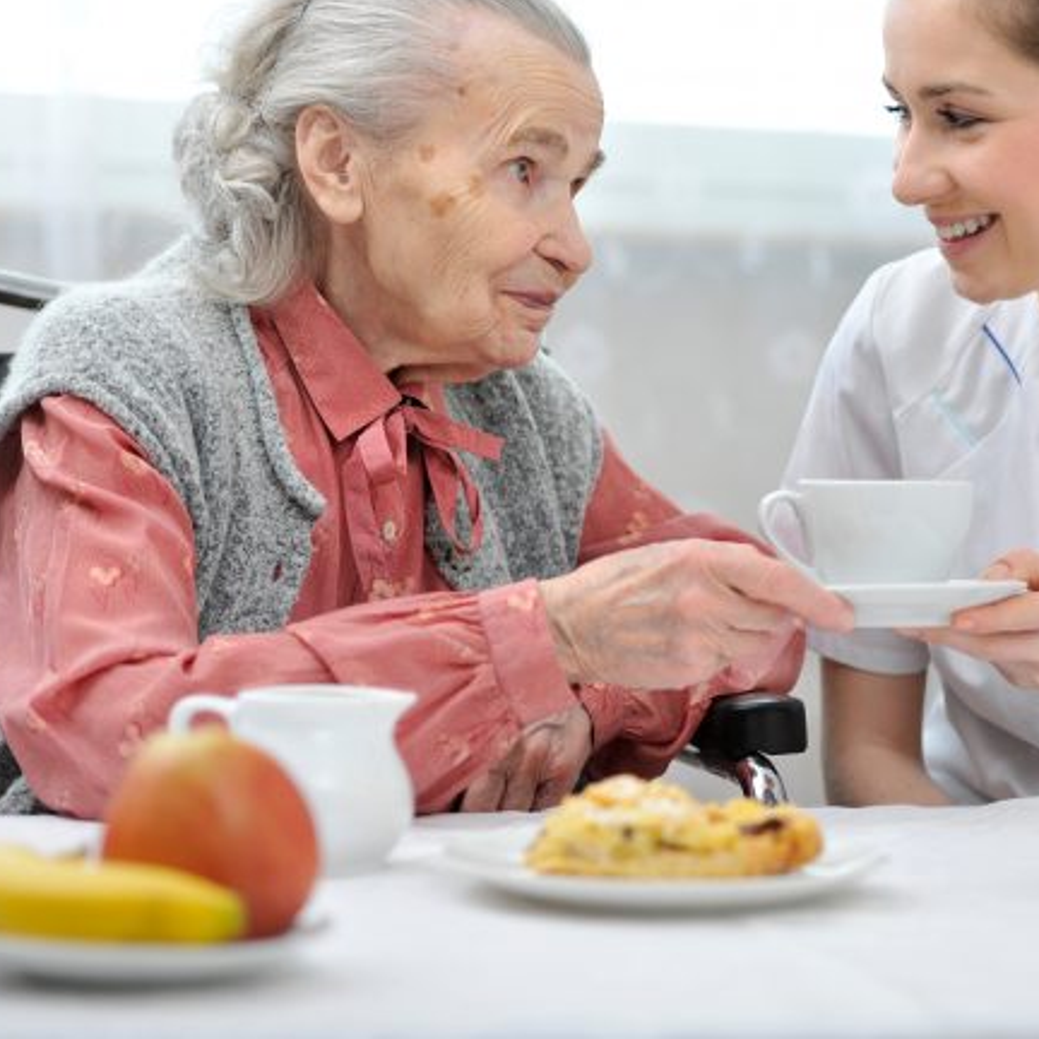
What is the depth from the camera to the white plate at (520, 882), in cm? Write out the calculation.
Edges: (439, 857), (866, 876)
True span across the view ≈ 18.1 cm
Span in pixels = sqrt((866 - 439)^2 + (876 - 857)^2) = 427 px
Focal length ≈ 3680 px
Distance = focal length * true span / span in pixels = 3680 * 18.1 / 427 = 156.0 cm
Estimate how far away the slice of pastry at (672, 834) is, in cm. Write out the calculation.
Edges: (540, 823), (823, 840)
True span across the view ≈ 12.2 cm
Span in pixels = sqrt((823 - 540)^2 + (840 - 823)^2) = 284 px
Distance = focal length * true span / span in pixels = 3680 * 12.2 / 284 = 158.1 cm
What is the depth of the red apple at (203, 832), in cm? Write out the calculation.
Edges: (124, 772), (318, 880)
True span across the view ≈ 8.7 cm
Span in pixels = sqrt((318 - 124)^2 + (880 - 772)^2) = 222 px
Distance = focal length * true span / span in pixels = 3680 * 8.7 / 222 = 144.2 cm
